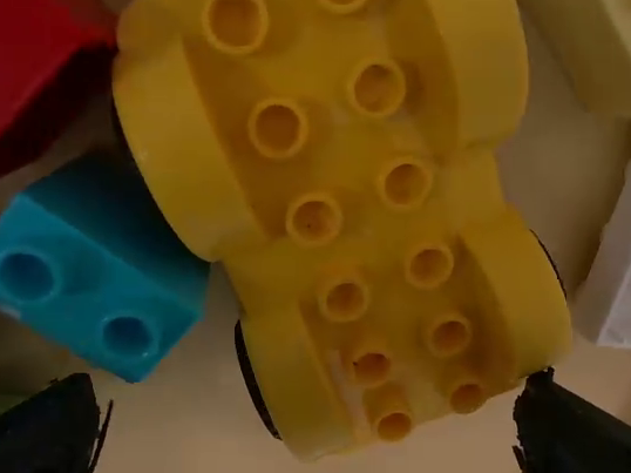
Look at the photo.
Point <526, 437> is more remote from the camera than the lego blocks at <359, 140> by 0.02 m.
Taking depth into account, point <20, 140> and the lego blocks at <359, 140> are 0.05 m apart.
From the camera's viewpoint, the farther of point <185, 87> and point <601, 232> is point <601, 232>.
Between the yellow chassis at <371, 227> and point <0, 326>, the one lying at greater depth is point <0, 326>.
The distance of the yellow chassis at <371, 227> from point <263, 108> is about 0.03 m.
